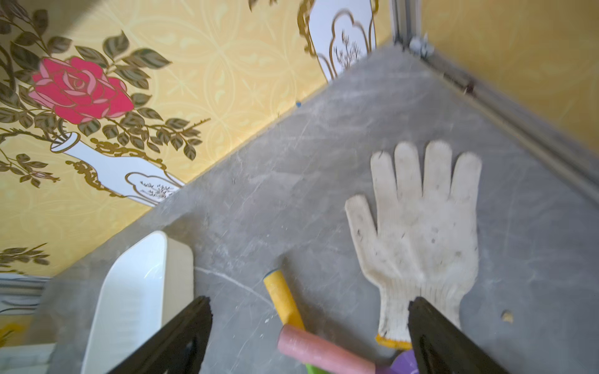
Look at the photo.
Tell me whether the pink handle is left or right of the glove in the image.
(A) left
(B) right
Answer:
A
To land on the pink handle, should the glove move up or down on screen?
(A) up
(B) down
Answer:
B
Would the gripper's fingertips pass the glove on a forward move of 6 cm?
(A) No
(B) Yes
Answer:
A
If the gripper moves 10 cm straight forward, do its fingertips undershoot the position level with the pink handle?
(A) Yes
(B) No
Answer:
B
